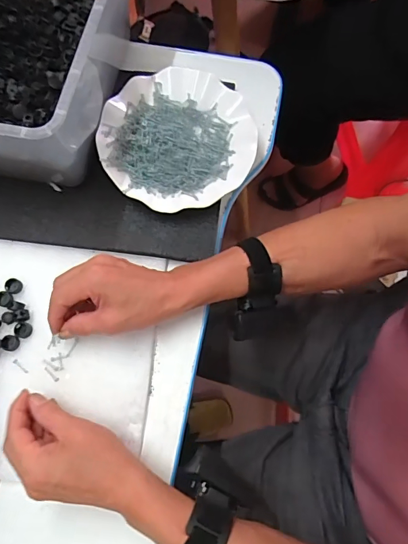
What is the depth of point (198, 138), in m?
0.477
